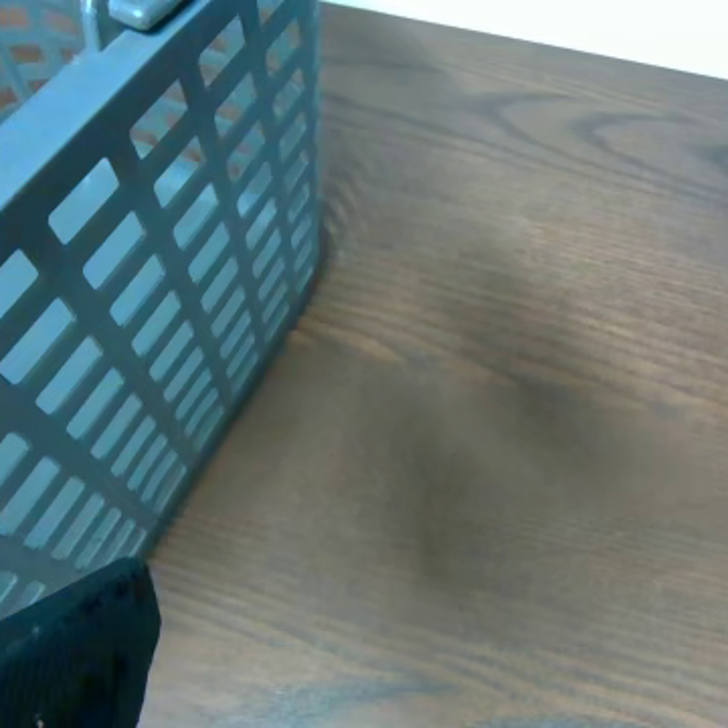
Prompt: In this picture, how far from the camera is the basket at (83, 284), in cm? Leave out the unit.
Response: 19.5

Prompt: Before grasping the basket at (83, 284), what lateral and vertical alignment move is needed, in cm?
Response: left 11.3; up 0.8

